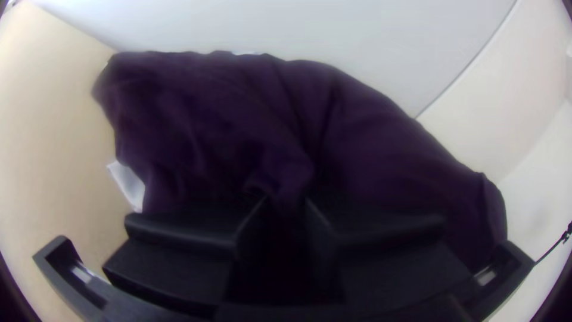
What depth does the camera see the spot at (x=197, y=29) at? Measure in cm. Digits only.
35.4

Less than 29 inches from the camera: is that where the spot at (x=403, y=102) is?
Yes.

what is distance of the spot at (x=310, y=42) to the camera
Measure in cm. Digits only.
38.2

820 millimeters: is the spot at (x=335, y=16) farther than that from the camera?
No.

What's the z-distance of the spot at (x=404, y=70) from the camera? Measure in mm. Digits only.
408

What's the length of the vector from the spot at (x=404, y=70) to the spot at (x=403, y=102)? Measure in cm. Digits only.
9.4

